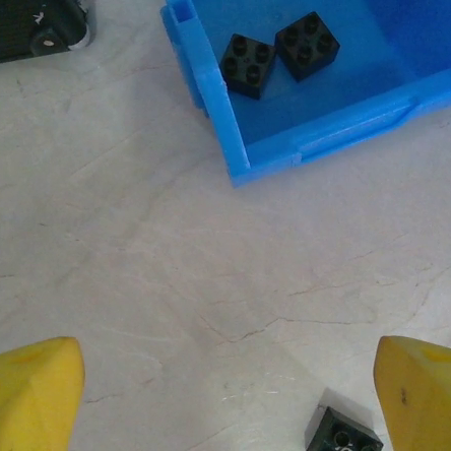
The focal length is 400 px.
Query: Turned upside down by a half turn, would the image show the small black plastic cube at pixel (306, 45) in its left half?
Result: Yes
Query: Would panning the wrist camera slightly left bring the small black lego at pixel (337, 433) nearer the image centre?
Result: No
